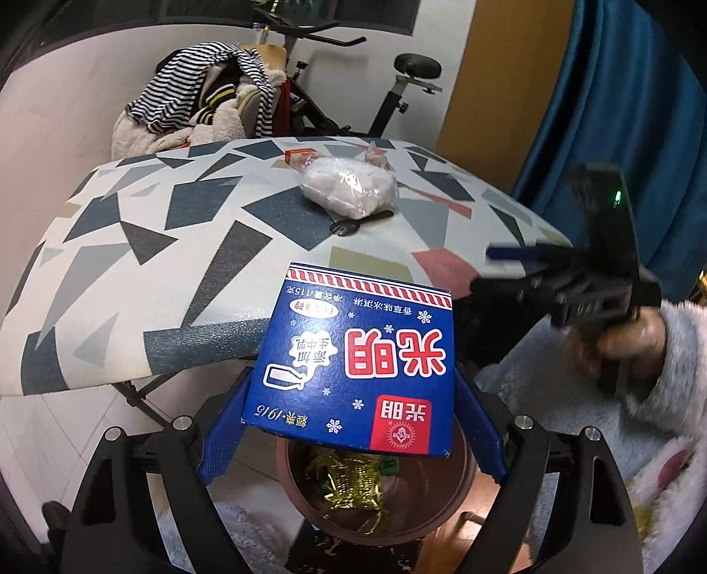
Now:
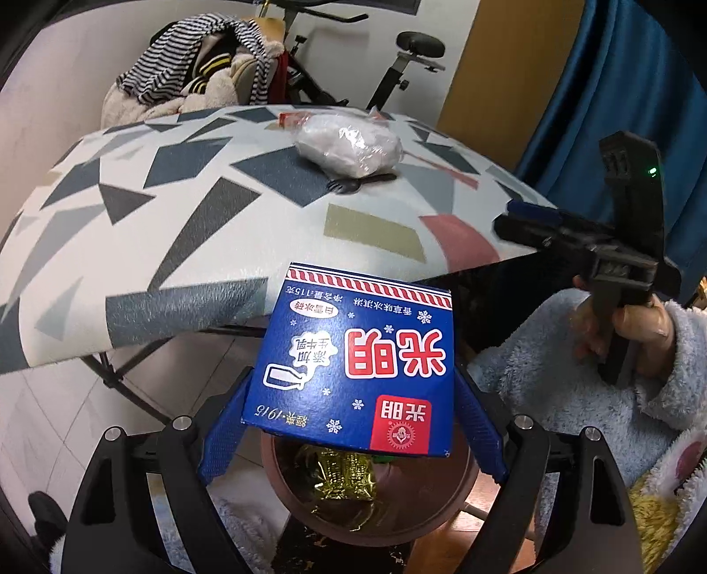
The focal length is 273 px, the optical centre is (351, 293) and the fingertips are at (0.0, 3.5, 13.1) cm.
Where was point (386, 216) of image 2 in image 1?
[382, 255]
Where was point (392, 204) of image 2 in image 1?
[388, 242]
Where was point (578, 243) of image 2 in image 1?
[548, 292]
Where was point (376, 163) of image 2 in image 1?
[373, 204]
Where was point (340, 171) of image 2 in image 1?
[342, 213]
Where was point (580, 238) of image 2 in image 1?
[551, 286]
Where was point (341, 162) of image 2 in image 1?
[342, 206]
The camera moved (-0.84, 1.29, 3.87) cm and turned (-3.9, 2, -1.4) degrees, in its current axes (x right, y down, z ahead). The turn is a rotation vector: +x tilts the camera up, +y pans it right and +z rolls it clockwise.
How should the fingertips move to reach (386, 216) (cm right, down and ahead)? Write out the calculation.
Match in image 1: (382, 255)
Lens distortion: too large to triangulate
Depth: about 24.8 cm
Right of the camera: about 3.3 cm
Down from the camera: about -7.3 cm
From the fingertips = (right, down, depth) - fingertips = (3.3, -7.3, 24.8) - (0.0, 3.5, 13.1) = (3.3, -10.8, 11.7) cm
Is that point where the fingertips would close? no
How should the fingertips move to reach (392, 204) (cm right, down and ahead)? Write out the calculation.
Match in image 1: (388, 242)
Lens distortion: too large to triangulate
Depth: about 26.6 cm
Right of the camera: about 4.2 cm
Down from the camera: about -9.1 cm
From the fingertips = (right, down, depth) - fingertips = (4.2, -9.1, 26.6) - (0.0, 3.5, 13.1) = (4.2, -12.6, 13.5) cm
Is that point where the fingertips would close? no
